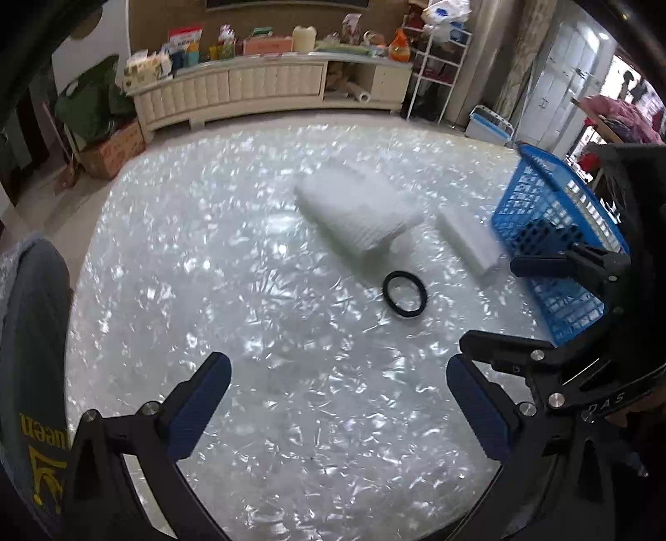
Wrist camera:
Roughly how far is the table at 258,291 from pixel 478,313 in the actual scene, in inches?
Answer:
8.8 in
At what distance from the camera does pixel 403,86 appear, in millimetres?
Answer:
1318 mm
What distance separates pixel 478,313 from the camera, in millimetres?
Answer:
240 mm
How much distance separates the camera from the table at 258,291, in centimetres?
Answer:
22.3 cm
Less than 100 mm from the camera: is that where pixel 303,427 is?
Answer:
no
